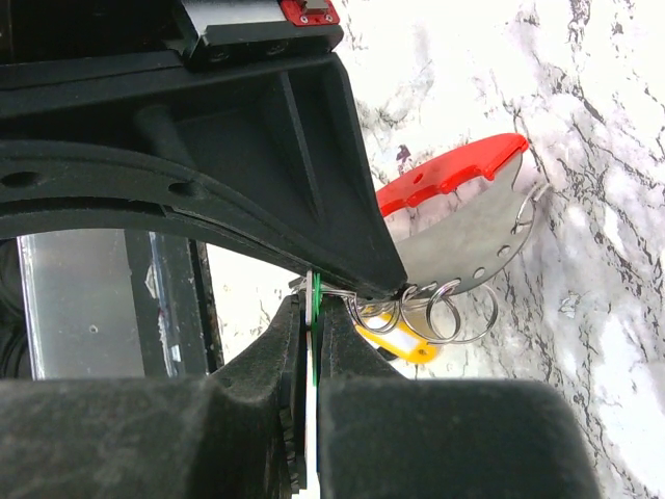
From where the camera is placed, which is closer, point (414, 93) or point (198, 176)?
point (198, 176)

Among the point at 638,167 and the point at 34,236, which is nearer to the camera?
the point at 638,167

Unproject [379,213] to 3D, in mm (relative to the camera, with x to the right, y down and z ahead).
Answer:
(15, -13, 142)

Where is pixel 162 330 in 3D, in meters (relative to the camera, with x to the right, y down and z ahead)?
(-0.178, 0.080, 0.418)

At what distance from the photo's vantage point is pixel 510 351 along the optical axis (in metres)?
0.200

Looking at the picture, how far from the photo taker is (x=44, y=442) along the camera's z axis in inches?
1.21

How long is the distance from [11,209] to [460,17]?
21.1cm

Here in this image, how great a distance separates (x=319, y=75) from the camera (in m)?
0.128

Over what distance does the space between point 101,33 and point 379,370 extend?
10.0 centimetres

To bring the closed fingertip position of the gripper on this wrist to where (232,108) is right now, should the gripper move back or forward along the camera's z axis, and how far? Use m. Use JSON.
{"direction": "back", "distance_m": 0.035}

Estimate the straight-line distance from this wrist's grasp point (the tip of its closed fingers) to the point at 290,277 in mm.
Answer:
151

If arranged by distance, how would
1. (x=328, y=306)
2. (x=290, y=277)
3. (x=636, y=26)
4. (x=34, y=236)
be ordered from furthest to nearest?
(x=34, y=236), (x=290, y=277), (x=636, y=26), (x=328, y=306)

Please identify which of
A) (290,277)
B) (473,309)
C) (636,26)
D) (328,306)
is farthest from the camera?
(290,277)

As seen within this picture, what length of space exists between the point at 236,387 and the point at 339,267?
0.066 meters

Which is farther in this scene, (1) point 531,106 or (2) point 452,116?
(2) point 452,116

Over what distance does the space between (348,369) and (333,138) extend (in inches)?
3.27

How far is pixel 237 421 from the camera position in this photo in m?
0.046

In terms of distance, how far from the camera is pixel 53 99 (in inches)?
2.97

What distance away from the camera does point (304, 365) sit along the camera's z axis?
0.382 feet

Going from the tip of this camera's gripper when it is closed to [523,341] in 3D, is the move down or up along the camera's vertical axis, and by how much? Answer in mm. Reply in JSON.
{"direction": "down", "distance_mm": 24}

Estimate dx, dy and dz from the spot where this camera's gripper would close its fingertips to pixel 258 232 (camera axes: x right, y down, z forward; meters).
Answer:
(-0.016, -0.025, -0.032)

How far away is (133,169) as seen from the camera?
0.085m

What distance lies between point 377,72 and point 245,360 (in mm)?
207

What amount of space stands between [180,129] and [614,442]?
20.8 cm

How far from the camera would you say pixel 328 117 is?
0.135 meters

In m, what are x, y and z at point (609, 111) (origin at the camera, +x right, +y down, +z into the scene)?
(0.115, -0.059, 0.169)

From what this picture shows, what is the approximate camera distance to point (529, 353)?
19.5 cm
